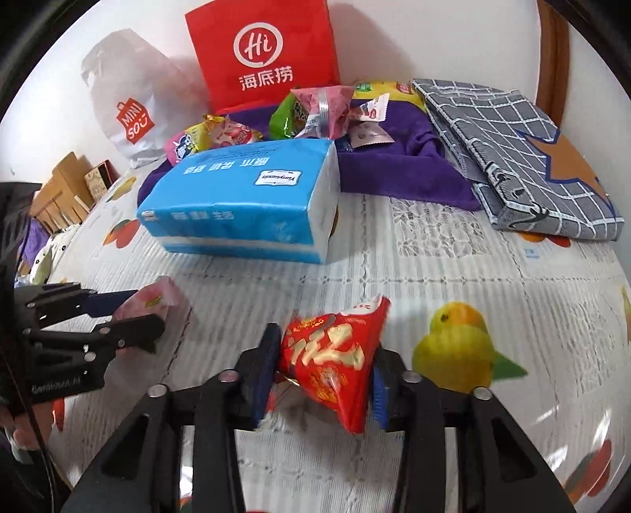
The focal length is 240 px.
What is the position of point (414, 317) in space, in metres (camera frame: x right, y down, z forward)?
(0.056, 0.029, 0.135)

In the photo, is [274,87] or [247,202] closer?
[247,202]

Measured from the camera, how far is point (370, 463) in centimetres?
8.7

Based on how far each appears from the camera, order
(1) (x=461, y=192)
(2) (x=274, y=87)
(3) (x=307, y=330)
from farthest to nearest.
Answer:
(2) (x=274, y=87)
(1) (x=461, y=192)
(3) (x=307, y=330)

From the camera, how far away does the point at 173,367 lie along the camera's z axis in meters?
0.130

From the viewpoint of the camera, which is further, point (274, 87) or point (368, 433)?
point (274, 87)

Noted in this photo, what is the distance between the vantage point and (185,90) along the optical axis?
0.309 metres

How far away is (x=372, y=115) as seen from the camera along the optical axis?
0.223 metres

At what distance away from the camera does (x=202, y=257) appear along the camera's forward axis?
188 millimetres

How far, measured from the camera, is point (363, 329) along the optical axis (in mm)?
90

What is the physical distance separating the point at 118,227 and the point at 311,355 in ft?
1.101

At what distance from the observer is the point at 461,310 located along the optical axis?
13.2 cm

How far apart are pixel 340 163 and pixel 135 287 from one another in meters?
0.218

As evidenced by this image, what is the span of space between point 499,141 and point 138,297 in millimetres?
408

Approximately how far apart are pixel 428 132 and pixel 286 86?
24.5 cm

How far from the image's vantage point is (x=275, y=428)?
0.103m

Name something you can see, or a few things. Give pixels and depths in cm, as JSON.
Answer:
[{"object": "red snack packet", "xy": [331, 363], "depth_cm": 8.4}]

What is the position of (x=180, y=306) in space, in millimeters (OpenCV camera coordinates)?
(-105, 29, 161)
